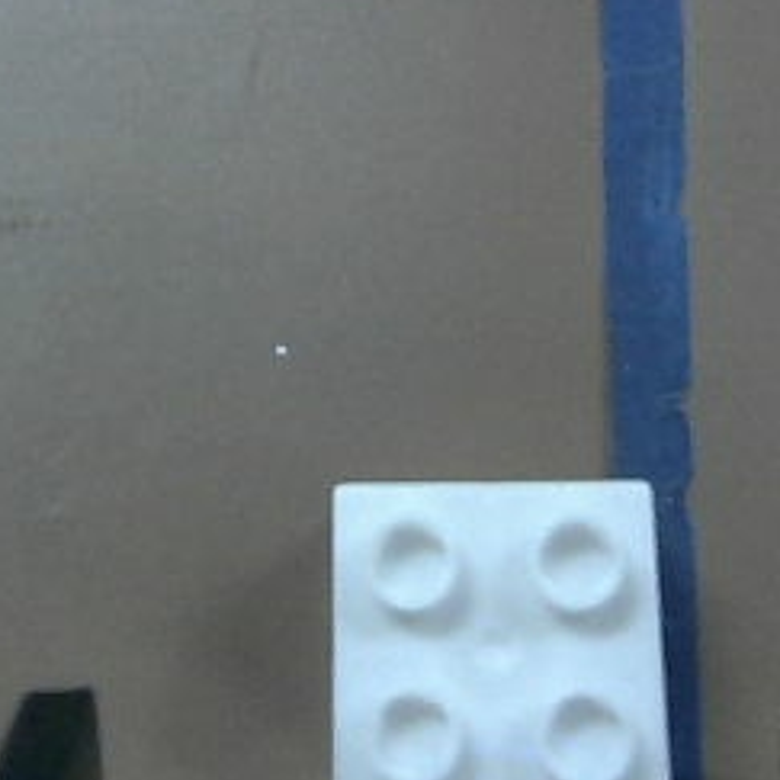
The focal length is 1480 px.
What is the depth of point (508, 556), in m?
0.147
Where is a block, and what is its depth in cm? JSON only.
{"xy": [495, 601], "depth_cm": 14.6}
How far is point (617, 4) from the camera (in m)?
0.187
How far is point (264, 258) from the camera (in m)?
0.180
